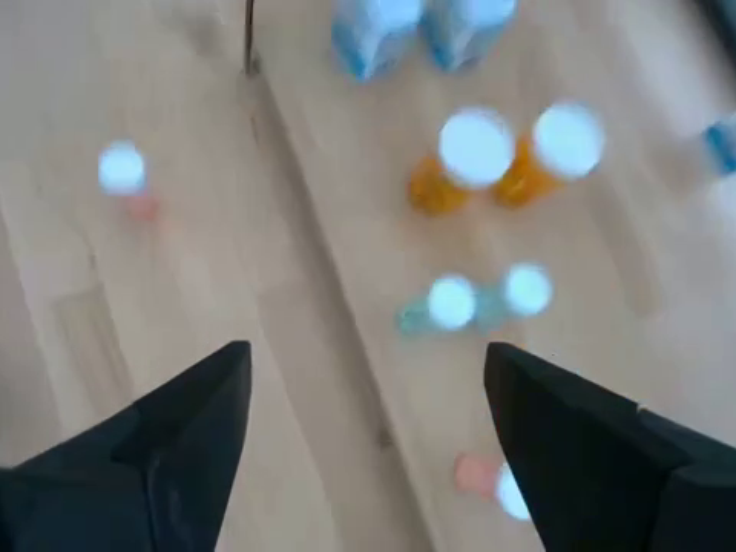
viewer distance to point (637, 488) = 2.6 inches
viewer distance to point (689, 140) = 19.2 inches
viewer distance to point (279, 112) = 13.3 inches
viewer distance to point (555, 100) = 18.1 inches
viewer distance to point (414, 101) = 14.5 inches
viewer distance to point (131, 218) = 13.4 inches
